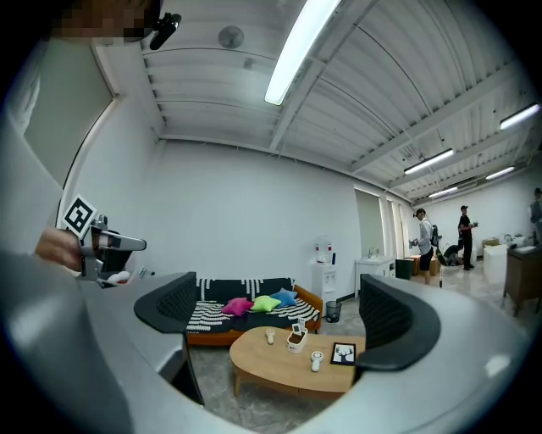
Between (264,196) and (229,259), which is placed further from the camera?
(264,196)

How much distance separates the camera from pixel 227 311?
1111 millimetres

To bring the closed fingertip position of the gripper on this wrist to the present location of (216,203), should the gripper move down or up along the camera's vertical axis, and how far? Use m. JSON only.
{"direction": "up", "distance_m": 0.202}

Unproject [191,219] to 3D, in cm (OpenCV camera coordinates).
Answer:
(-113.6, 7.1, 162.5)

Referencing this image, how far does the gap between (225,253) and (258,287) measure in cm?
65.2

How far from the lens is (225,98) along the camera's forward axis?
129.3cm

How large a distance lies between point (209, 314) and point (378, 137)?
3536mm

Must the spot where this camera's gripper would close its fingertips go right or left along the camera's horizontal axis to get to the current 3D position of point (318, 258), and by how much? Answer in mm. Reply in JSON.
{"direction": "right", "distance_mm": 751}

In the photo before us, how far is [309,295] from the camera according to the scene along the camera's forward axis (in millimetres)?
1412

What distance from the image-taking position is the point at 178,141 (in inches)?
69.59

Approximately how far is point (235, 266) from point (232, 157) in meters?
1.735

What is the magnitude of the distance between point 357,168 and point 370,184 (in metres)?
1.329

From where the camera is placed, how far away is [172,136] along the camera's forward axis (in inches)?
62.39

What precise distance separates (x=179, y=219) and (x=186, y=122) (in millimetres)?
1549

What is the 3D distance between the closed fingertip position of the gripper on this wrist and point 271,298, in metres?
1.544

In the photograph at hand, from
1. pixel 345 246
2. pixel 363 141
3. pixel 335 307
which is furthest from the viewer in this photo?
pixel 345 246

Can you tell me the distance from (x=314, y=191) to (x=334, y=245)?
108.5 cm

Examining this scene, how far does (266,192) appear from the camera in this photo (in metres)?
2.056

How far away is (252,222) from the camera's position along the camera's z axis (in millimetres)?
1882

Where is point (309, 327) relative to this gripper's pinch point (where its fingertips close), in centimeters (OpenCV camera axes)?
(41.2, 120.1, 100.7)

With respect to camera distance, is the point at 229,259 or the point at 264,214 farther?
the point at 264,214

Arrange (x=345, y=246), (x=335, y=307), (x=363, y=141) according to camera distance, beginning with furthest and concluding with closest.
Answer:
(x=345, y=246) → (x=363, y=141) → (x=335, y=307)

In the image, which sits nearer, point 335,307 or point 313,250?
point 335,307

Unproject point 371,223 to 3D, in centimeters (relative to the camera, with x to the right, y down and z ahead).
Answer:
(265.7, 25.2, 296.1)

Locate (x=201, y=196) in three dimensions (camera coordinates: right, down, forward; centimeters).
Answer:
(-105.4, -26.2, 173.3)

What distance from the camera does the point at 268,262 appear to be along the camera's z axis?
71.73 inches

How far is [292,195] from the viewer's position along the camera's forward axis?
86.55 inches
